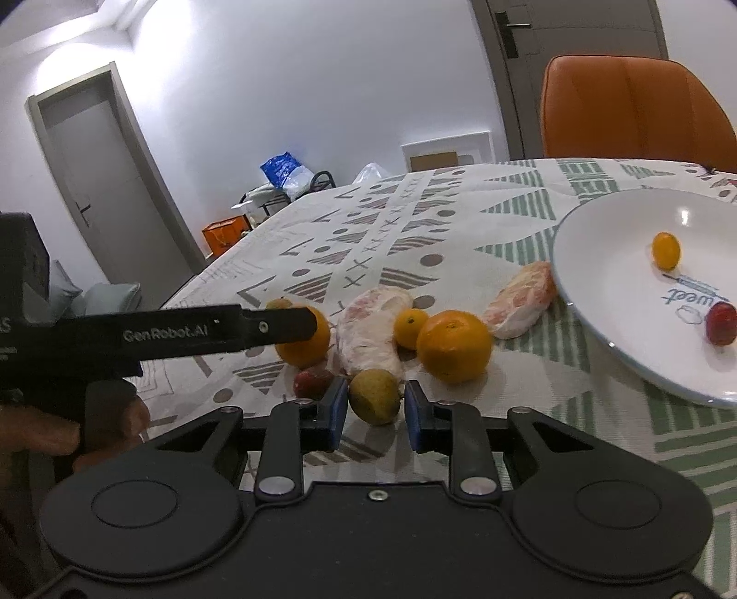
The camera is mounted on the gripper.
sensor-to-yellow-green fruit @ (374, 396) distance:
128 millimeters
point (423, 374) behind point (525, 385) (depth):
31 millimeters
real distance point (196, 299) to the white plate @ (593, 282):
400 millimeters
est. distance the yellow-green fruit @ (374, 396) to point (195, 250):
2862 millimeters
